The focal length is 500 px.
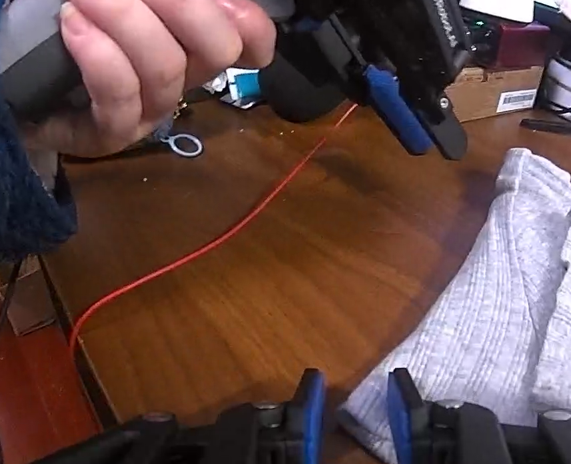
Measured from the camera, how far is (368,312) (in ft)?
0.682

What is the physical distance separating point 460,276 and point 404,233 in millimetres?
65

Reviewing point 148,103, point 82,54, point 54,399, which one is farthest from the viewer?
point 54,399

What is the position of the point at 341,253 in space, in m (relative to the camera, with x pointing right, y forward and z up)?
(0.027, 0.242, -0.010)

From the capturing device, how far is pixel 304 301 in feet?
0.700

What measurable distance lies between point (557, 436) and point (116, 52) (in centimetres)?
15.1

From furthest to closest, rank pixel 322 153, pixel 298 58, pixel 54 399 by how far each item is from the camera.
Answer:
pixel 54 399
pixel 322 153
pixel 298 58

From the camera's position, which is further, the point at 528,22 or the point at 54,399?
the point at 54,399

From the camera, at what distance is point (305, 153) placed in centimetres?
33.2

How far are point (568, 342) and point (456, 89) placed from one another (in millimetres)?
266

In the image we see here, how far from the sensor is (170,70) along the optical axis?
15.1 centimetres

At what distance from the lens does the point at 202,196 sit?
11.09 inches

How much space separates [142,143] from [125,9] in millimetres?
202

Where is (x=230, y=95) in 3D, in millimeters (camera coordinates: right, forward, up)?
(-47, 402, 113)

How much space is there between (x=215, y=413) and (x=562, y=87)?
459 mm

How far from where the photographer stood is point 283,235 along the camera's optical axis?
9.97 inches

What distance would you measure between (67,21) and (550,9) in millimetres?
429

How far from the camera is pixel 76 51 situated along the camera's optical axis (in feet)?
0.451

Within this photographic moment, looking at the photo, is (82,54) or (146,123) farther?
(146,123)

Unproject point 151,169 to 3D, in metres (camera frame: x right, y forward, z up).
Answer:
(-0.085, 0.308, 0.040)

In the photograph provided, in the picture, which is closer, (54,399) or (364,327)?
(364,327)

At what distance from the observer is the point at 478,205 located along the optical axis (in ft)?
0.942

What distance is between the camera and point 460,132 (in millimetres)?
237
